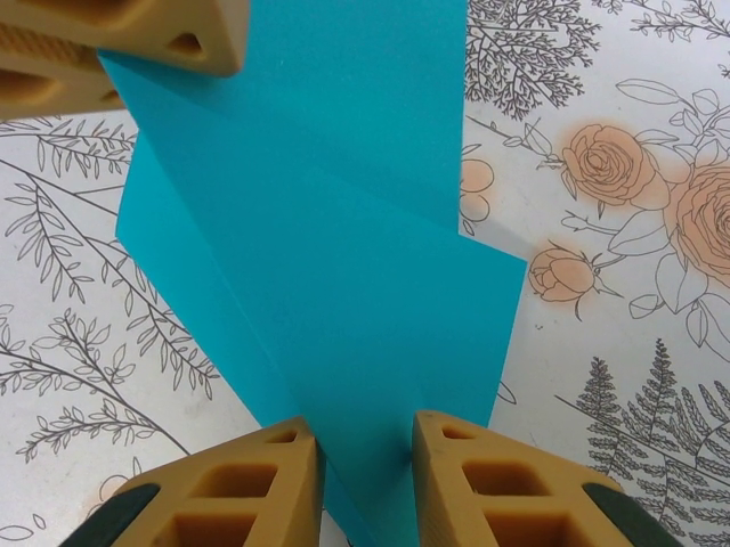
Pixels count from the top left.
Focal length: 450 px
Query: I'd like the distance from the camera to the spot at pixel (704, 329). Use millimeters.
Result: Roughly 128 millimeters.
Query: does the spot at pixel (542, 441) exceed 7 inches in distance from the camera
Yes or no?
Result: No.
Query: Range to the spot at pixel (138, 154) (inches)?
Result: Roughly 5.1 inches.
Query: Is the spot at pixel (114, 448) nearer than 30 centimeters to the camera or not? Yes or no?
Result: Yes.
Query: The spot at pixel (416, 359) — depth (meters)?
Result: Roughly 0.108 meters.
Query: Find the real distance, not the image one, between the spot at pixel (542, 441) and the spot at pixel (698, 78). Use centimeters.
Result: Roughly 12.8 centimeters.
